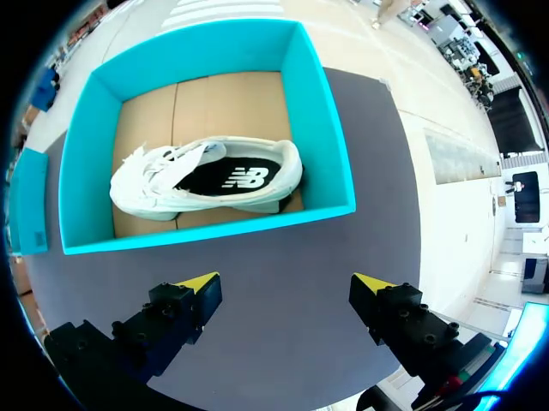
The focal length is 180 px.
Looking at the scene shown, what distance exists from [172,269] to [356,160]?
0.389 meters

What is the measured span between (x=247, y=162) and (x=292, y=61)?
0.192 metres

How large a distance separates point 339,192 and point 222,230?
11.8 cm

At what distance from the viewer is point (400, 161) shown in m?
0.358

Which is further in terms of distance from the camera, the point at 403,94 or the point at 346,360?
the point at 403,94

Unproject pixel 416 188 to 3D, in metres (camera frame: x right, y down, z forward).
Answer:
(0.329, -0.056, 0.369)

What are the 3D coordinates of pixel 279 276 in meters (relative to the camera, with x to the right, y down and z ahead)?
(-0.012, 0.109, 0.286)

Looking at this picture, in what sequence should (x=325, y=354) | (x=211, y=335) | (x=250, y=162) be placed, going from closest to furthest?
(x=250, y=162) < (x=211, y=335) < (x=325, y=354)

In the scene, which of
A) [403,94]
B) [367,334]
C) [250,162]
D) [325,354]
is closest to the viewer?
[250,162]

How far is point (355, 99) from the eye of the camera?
1.101 ft

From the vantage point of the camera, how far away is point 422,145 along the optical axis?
4.561 ft

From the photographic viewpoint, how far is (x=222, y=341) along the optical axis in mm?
260

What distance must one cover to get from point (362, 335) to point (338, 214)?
0.360m

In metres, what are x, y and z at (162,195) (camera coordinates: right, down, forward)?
(-0.125, -0.015, 0.151)

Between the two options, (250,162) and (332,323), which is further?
(332,323)

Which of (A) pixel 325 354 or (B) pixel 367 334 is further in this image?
(B) pixel 367 334

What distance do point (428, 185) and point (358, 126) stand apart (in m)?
1.643

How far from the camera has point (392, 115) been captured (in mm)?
363

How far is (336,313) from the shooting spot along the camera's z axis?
0.309 m

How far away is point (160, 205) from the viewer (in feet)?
0.522

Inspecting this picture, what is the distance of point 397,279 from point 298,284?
0.251m

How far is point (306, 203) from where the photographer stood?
276mm

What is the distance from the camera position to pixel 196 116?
0.838ft
